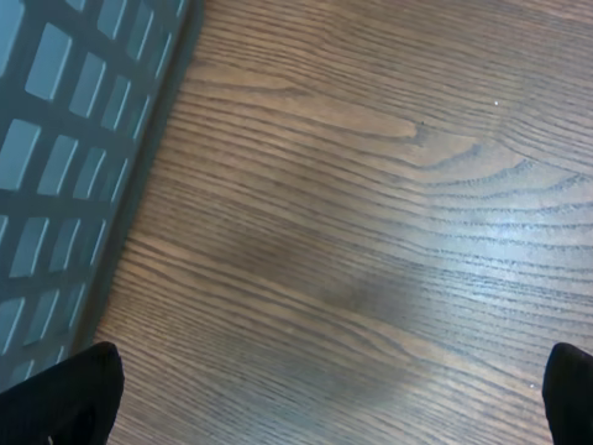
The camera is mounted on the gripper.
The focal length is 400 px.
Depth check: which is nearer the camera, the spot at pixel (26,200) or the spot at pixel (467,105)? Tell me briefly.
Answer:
Should be the spot at pixel (26,200).
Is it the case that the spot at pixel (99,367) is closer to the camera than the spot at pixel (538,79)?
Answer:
yes
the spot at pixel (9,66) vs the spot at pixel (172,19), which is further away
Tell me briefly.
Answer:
The spot at pixel (172,19) is the more distant one.
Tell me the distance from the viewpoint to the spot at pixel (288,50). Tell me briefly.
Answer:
Depth: 0.261 m.
